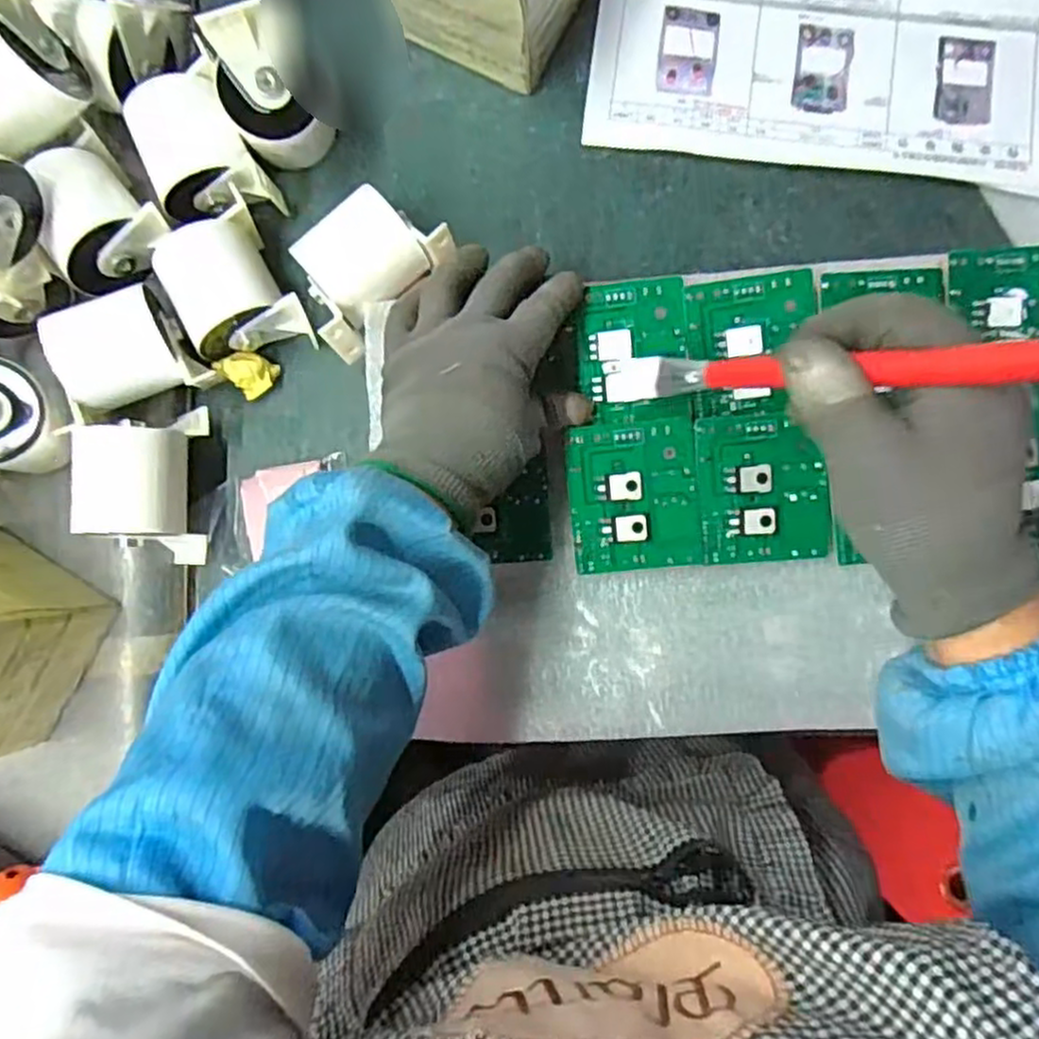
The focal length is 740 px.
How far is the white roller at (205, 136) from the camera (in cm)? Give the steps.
Endpoints: (192, 66), (286, 215)
Physical size: about 11.2 cm
Apparent size = sqrt((286 - 192)^2 + (215 - 66)^2) = 176 px
Depth = focal length * physical size / apparent size = 740 * 11.2 / 176 = 47.1 cm
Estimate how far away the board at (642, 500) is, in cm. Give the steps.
Endpoints: (639, 407), (639, 570)
Physical size: about 9.1 cm
Apparent size = 570 - 407 = 163 px
Depth = focal length * physical size / apparent size = 740 * 9.1 / 163 = 41.3 cm
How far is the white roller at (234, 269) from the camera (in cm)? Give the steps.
Endpoints: (230, 187), (315, 340)
Physical size: about 10.8 cm
Apparent size = sqrt((315 - 230)^2 + (340 - 187)^2) = 175 px
Depth = focal length * physical size / apparent size = 740 * 10.8 / 175 = 45.7 cm
